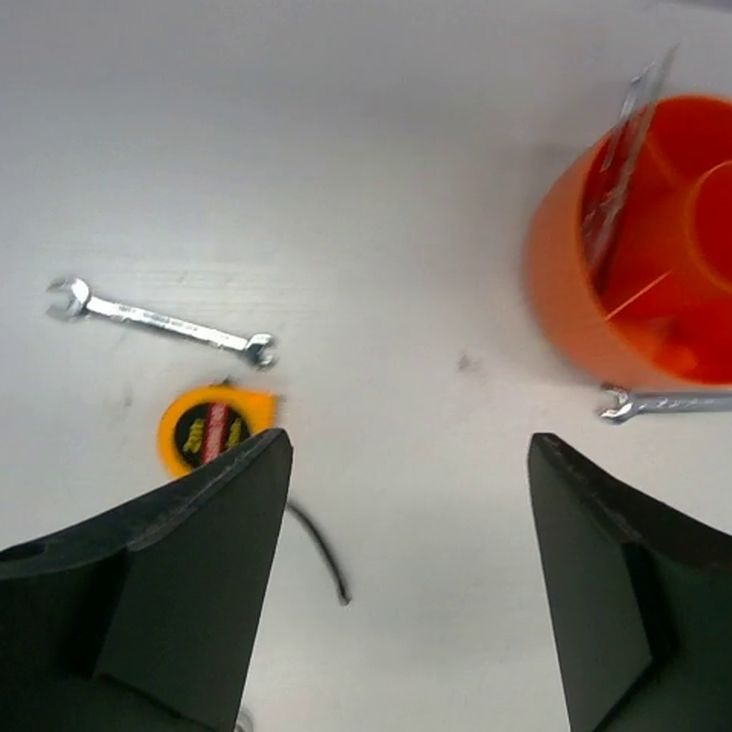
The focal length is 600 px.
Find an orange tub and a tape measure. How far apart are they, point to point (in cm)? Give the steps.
Orange tub: at (719, 182), depth ≈ 27.9 cm
Tape measure: at (211, 418), depth ≈ 31.0 cm
Offset in the image plane ≈ 27.5 cm
Depth offset = 31.0 − 27.9 = 3.1 cm
Straight-line distance = √(offset in the image plane² + depth offset²) = √(27.5² + 3.1²) = 27.7 cm
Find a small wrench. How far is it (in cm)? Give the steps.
Position in the image: (255, 349)
Opposite edges: (67, 298), (272, 348)
Span in pixels = √((272 − 67)² + (348 − 298)²) = 211 px
Physical span ≈ 11.0 cm
Distance = focal length × physical span ÷ span in pixels = 600 × 11.0 ÷ 211 = 31.3 cm
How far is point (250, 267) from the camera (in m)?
0.337
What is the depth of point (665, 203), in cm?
27.9
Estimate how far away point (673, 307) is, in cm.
30.2
